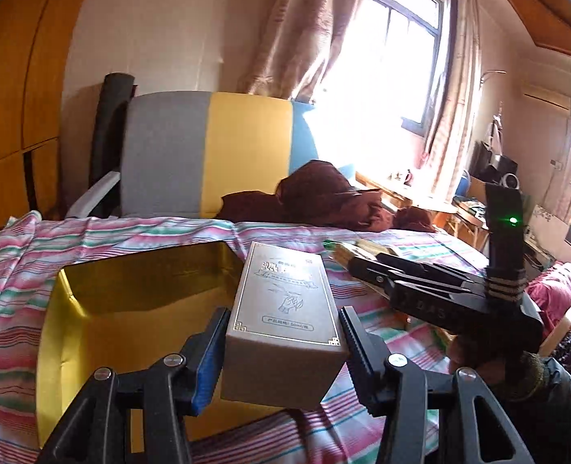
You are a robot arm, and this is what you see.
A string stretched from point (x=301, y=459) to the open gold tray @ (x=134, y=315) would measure 26.6 centimetres.
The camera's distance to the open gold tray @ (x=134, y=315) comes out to 27.5 centimetres.
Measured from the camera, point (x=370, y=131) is 137.5 centimetres away.
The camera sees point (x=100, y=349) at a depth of 21.0 centimetres.
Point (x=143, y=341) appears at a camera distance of 24.2 centimetres.
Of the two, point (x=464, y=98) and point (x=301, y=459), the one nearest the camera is point (x=301, y=459).
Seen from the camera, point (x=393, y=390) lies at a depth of 6.2 centimetres.
